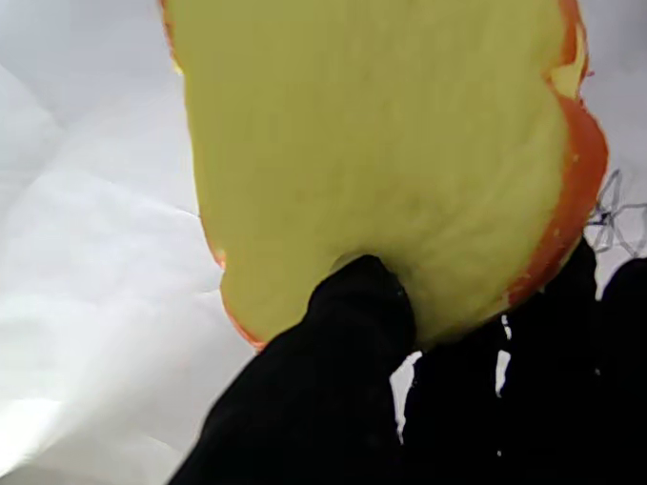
estimated 3D distance, the point at x=228, y=379 to the point at x=26, y=421: 16.9 inches.
depth reading for the point at x=171, y=89: 32.6 inches.
distance camera to the point at x=228, y=379: 35.0 inches.
proximity winner the point at x=85, y=174 vs the point at x=596, y=64: The point at x=596, y=64.
the point at x=131, y=36 z-depth: 32.5 inches.
the point at x=131, y=36 → the point at x=596, y=64 length: 25.2 inches.
